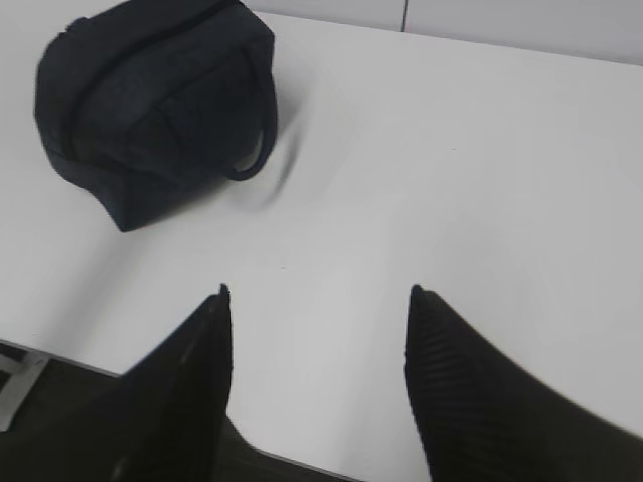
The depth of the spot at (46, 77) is 41.7 centimetres.
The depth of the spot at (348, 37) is 72.9 centimetres.
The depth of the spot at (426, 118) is 62.3 centimetres.
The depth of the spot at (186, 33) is 42.9 centimetres.
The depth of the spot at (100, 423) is 6.9 centimetres.
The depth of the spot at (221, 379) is 10.7 centimetres.
